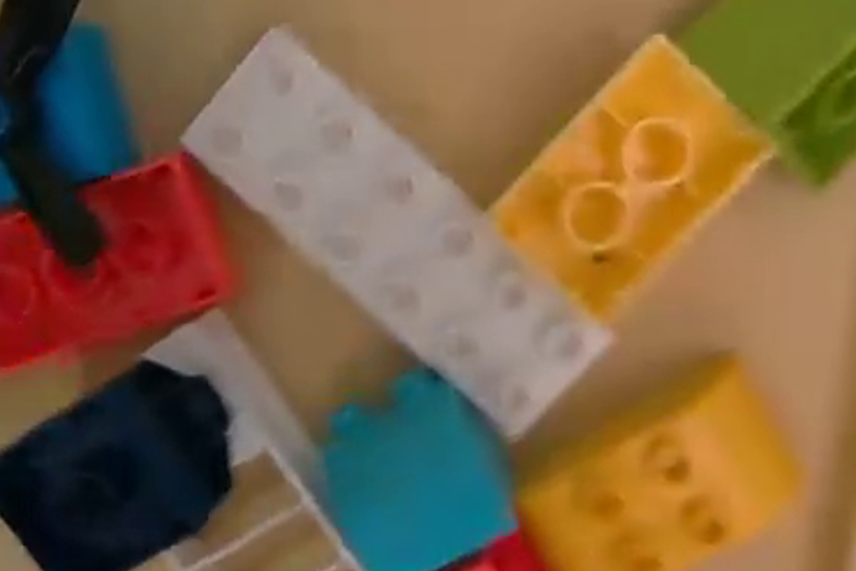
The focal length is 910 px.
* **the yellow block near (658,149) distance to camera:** 17.8 cm
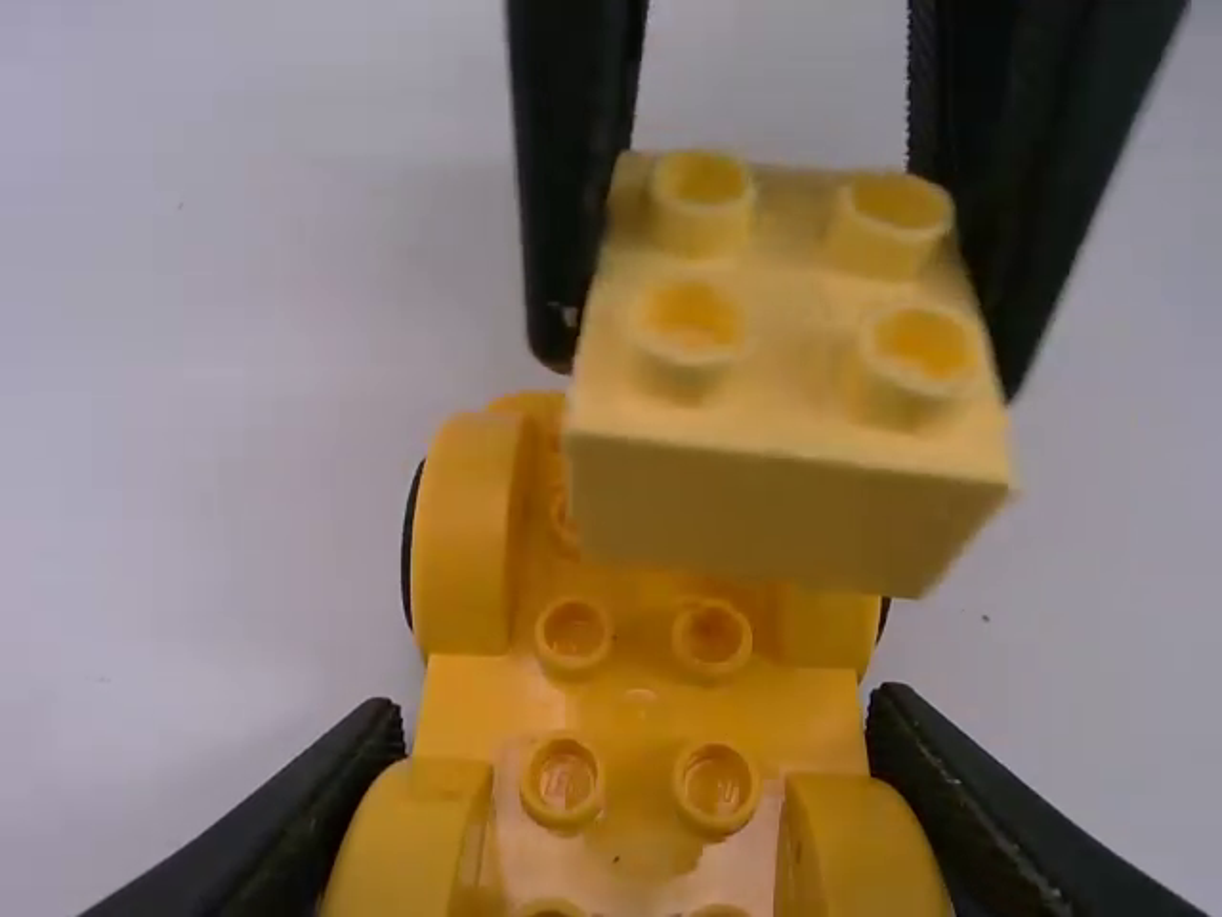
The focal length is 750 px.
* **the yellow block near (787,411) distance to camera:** 5.6 cm
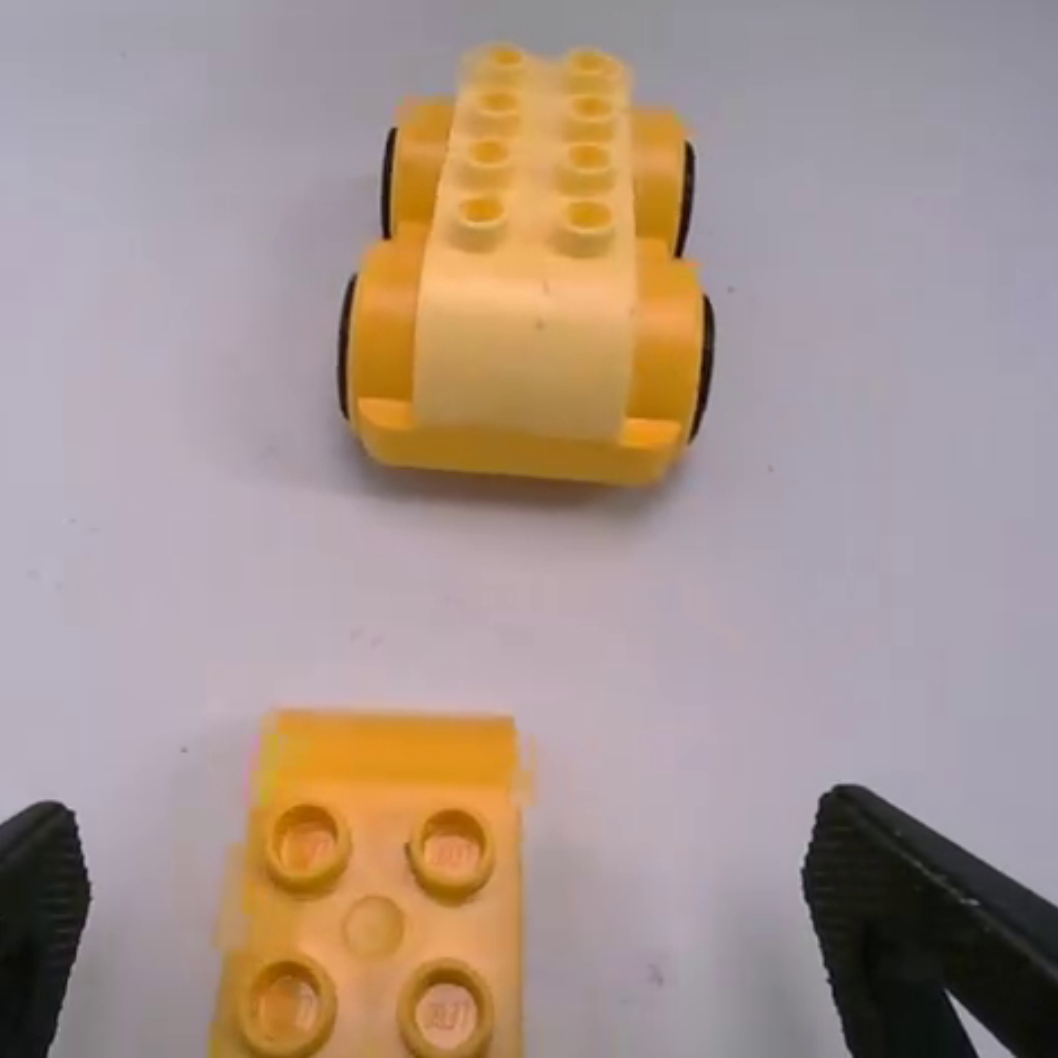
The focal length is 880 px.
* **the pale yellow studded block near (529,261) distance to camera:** 12.9 cm
